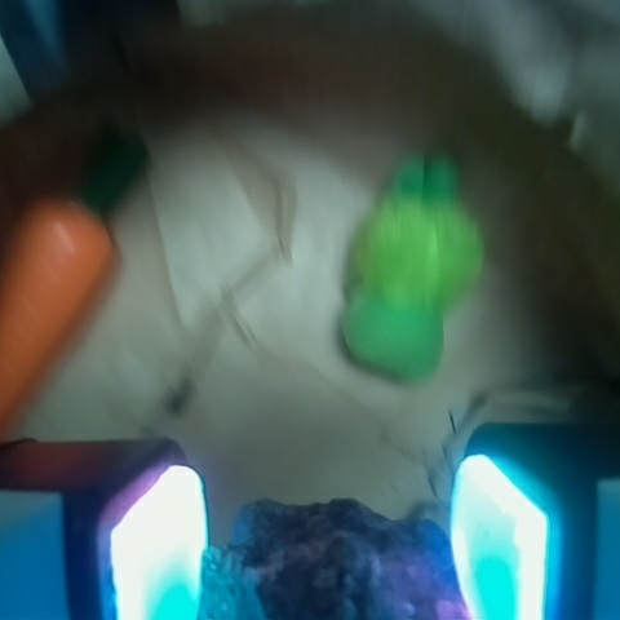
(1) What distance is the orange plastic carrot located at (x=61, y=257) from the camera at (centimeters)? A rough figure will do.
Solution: 14 cm
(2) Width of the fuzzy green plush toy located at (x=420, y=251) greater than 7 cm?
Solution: no
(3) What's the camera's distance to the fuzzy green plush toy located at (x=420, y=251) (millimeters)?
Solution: 133 mm
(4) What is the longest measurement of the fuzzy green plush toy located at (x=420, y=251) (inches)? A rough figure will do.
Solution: 3 in
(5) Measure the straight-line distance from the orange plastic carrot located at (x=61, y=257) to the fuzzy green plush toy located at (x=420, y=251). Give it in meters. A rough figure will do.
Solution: 0.12 m
